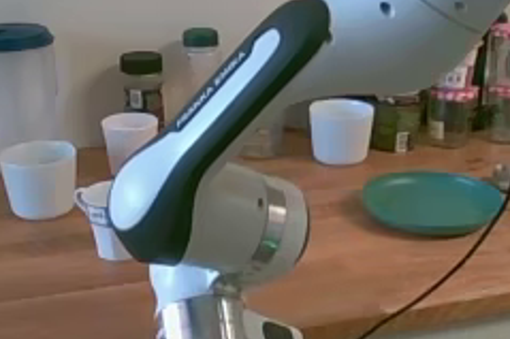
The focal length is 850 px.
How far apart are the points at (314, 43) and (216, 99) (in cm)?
8.9
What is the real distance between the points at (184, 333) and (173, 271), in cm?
6.4
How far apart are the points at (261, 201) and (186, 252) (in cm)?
7.8
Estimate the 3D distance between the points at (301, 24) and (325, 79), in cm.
4.3
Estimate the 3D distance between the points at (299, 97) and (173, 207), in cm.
12.9
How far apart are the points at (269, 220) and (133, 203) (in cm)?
11.7
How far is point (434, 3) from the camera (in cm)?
59.2
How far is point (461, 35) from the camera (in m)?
0.61
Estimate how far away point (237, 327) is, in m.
0.75
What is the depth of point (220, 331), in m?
0.74
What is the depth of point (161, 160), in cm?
66.7
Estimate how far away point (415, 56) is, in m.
0.61
